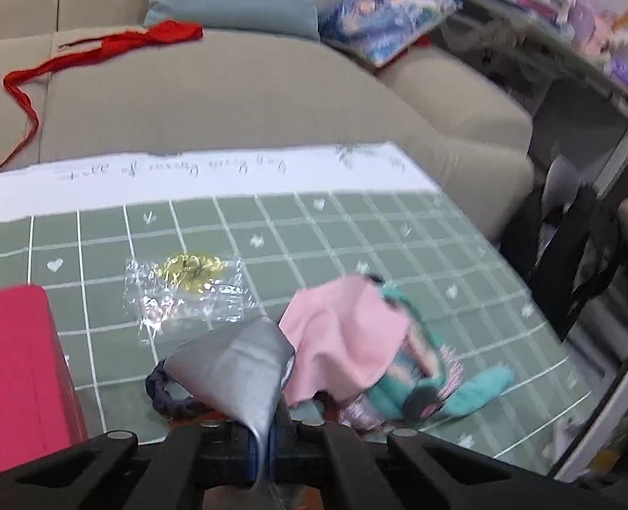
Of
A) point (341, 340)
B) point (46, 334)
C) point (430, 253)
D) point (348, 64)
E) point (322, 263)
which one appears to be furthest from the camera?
point (348, 64)

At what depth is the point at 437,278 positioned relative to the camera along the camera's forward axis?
0.437 metres

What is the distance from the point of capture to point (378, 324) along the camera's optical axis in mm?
272

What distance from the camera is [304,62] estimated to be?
0.821m

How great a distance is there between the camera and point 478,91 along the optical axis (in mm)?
878

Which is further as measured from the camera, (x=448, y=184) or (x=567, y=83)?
(x=567, y=83)

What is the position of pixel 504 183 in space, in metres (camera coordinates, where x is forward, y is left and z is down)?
(0.862, -0.418, -0.164)

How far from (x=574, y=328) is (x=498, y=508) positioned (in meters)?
1.280

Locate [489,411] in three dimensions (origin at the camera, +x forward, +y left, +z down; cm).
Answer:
(33.0, -15.6, 13.0)

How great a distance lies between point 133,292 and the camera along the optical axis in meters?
0.314

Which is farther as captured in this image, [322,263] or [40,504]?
[322,263]

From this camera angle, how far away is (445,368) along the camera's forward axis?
0.307 metres

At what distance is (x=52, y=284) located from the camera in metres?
0.293

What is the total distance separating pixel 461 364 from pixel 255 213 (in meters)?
0.246

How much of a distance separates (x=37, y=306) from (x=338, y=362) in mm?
163

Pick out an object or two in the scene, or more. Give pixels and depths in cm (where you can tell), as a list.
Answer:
- clear bag (188, 292)
- silver cloth (236, 368): 12.3 cm

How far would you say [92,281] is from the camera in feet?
1.010

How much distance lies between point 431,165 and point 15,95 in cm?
70.3
